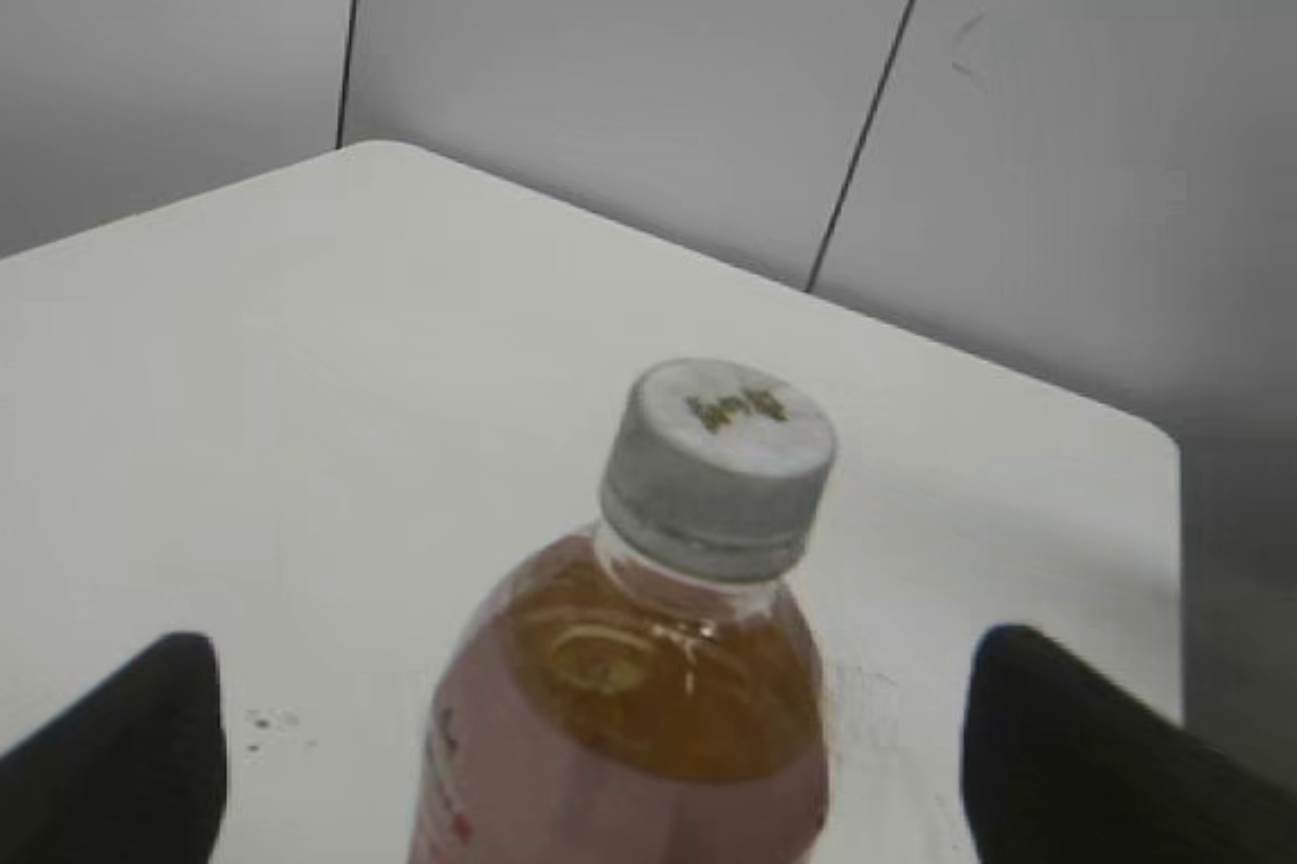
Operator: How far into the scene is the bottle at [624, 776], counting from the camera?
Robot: Roughly 15.1 centimetres.
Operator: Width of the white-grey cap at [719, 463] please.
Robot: I'd estimate 2.8 centimetres.
